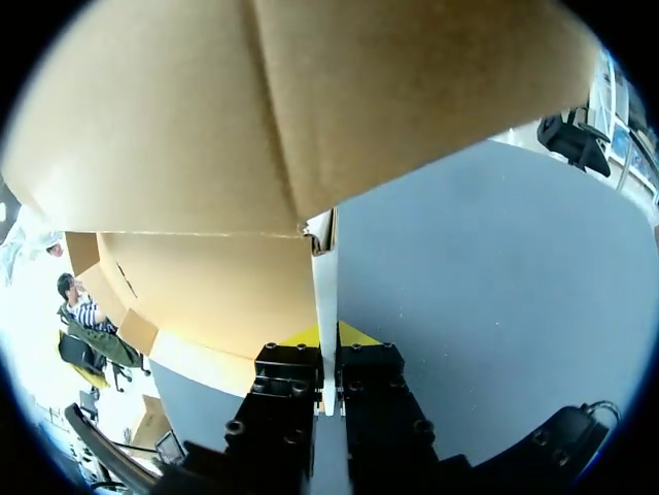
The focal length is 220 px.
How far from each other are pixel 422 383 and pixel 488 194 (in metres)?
0.235

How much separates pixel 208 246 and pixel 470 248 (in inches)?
8.92

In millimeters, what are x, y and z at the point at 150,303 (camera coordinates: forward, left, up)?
(142, 165, -51)

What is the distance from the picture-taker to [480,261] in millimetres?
179

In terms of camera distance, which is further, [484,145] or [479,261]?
[484,145]

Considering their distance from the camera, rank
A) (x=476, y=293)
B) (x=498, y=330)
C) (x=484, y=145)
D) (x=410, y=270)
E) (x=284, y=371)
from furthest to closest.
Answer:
(x=484, y=145) → (x=410, y=270) → (x=476, y=293) → (x=498, y=330) → (x=284, y=371)

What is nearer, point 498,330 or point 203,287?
point 203,287

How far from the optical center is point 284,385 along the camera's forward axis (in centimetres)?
6.5

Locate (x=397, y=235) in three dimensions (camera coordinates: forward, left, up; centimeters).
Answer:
(24.0, -7.6, 1.4)

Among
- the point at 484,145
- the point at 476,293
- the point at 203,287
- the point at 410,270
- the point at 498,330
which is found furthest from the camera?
the point at 484,145

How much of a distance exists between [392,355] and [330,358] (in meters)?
0.026

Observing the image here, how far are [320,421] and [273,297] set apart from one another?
13.5 cm

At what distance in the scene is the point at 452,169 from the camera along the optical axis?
27.1 centimetres

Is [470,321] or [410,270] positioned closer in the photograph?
[470,321]

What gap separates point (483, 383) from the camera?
11.6 centimetres

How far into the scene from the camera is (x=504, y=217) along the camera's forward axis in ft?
0.633

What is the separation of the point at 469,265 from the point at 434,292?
0.153 feet

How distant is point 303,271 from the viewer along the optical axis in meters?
0.094

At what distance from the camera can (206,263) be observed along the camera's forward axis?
3.91 inches

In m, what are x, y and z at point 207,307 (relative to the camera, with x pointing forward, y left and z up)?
(0.123, 0.083, -0.040)

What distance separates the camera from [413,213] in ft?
0.822

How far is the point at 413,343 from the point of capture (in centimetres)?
16.4

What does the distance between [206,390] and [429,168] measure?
1.462 feet
